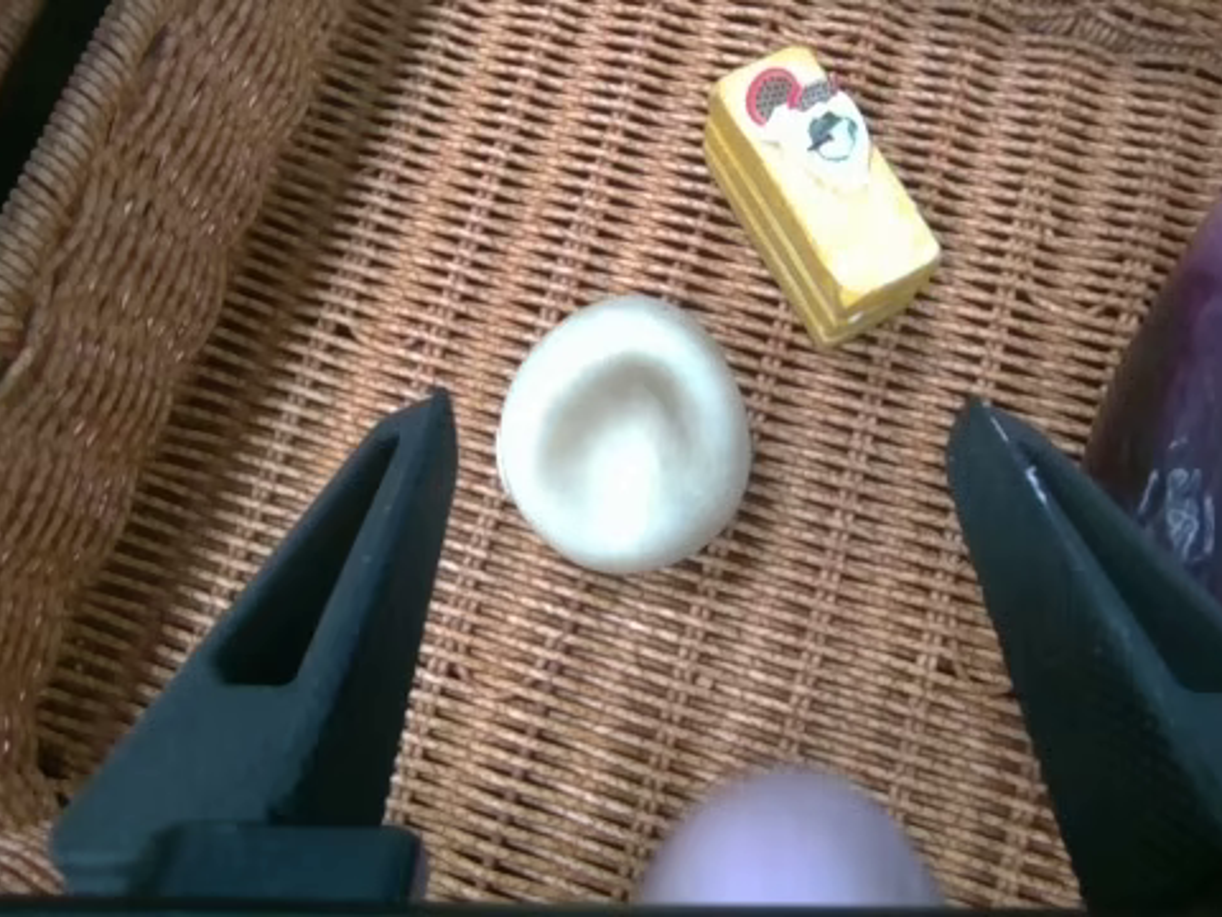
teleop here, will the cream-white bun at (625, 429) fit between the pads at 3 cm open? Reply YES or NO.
NO.
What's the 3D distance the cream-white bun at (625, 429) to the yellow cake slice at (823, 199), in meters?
Just about 0.068 m.
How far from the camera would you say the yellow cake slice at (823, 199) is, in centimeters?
Roughly 18.5 cm from the viewpoint.
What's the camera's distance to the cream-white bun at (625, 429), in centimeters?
Roughly 18.4 cm from the viewpoint.
